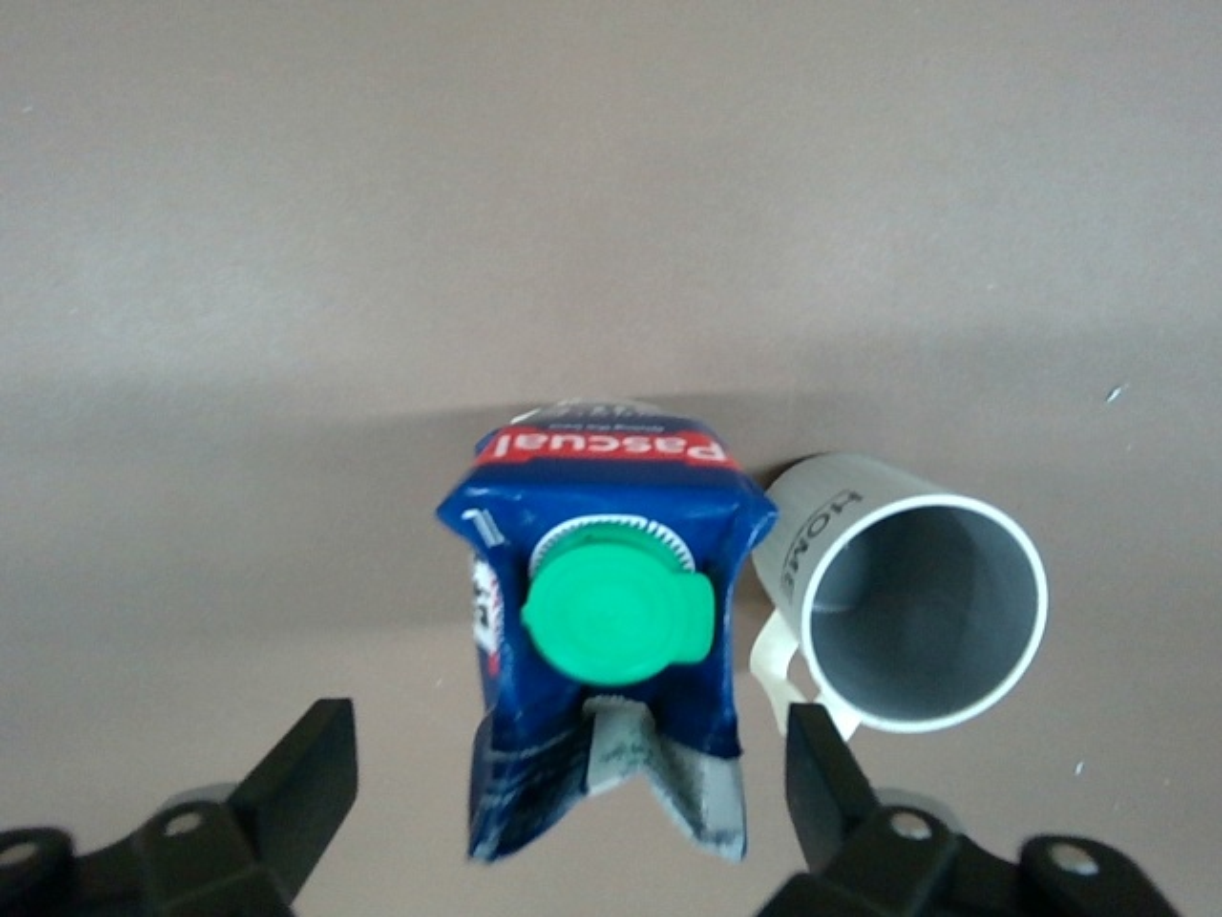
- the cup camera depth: 32.3 cm
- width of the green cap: 3.4 cm
